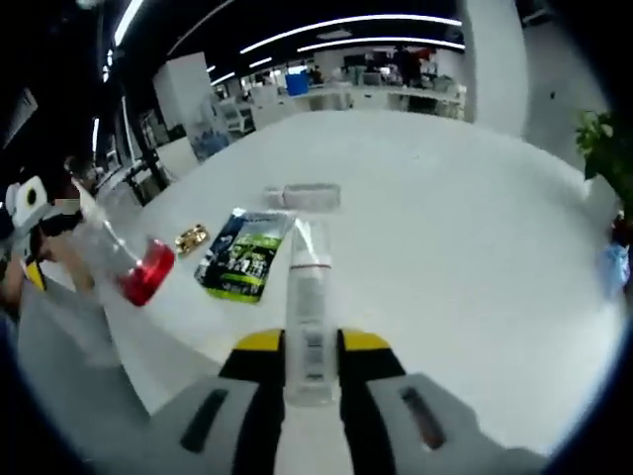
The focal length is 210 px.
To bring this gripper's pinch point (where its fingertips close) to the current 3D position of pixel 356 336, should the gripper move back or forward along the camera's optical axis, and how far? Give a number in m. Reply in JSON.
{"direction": "back", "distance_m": 0.031}

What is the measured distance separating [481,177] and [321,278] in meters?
0.41

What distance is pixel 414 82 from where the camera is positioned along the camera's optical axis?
2.27 metres

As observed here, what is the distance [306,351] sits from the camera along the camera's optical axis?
0.09 m

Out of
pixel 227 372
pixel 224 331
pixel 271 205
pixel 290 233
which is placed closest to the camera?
pixel 227 372

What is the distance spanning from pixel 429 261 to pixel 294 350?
177mm

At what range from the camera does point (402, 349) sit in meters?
0.14

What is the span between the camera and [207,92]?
3171mm

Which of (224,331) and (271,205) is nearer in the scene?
(224,331)

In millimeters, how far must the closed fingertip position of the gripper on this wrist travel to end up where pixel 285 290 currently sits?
92

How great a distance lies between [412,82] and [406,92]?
45.91 inches

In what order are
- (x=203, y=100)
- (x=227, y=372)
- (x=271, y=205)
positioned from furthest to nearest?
(x=203, y=100) > (x=271, y=205) > (x=227, y=372)

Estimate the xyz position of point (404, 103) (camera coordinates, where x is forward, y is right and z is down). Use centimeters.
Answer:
(232.0, 128.1, -189.9)

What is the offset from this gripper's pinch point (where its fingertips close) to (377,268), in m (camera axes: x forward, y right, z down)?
(0.082, 0.055, -0.021)

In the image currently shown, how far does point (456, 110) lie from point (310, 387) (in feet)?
10.49

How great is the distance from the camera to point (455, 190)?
285 millimetres

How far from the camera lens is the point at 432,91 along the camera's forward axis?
194.3 cm

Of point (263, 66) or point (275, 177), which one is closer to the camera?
point (275, 177)

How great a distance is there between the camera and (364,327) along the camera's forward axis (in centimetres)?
16.6

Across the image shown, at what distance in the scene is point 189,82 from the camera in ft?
9.18

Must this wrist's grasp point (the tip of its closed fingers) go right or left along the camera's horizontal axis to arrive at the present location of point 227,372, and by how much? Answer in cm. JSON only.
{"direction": "left", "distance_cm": 4.6}

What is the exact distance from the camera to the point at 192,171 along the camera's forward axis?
618mm

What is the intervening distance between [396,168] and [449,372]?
0.35m

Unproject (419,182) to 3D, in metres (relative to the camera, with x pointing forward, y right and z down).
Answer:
(0.315, 0.181, -0.092)

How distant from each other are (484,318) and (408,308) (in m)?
0.08

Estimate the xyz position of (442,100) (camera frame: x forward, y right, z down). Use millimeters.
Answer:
(1481, 1313, -1393)

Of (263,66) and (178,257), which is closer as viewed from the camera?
(178,257)
